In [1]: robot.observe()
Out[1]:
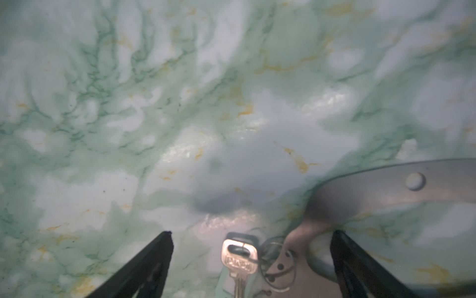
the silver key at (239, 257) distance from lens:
0.110 m.
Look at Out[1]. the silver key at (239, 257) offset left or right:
Left: 0.007 m.
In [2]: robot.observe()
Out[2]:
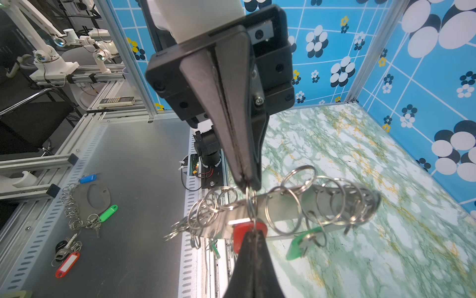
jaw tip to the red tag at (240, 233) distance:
0.009 m.
